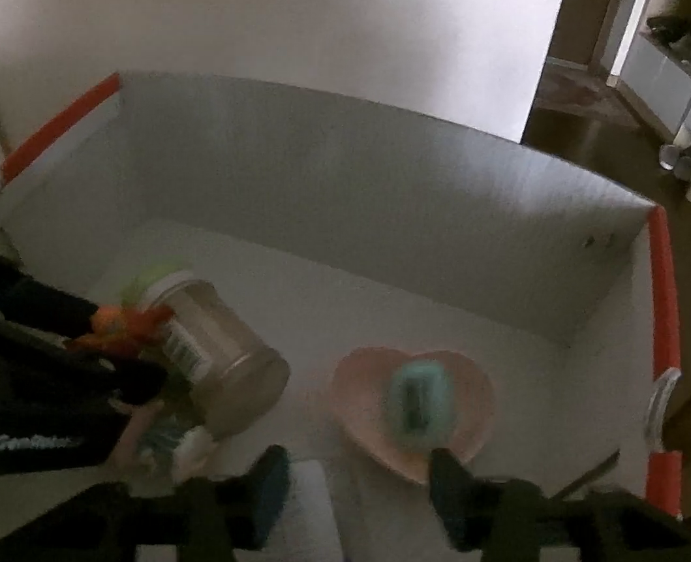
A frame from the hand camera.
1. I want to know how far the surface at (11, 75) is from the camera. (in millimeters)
Somewhere near 846 millimeters.
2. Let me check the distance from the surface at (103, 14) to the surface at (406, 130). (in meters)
My estimate is 0.932 meters.
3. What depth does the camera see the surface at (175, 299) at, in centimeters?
About 20.2 centimeters from the camera.
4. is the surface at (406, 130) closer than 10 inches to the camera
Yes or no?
Yes.
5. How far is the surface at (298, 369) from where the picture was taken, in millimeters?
Maybe 233 millimeters.
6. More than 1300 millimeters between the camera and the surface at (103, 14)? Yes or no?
No.
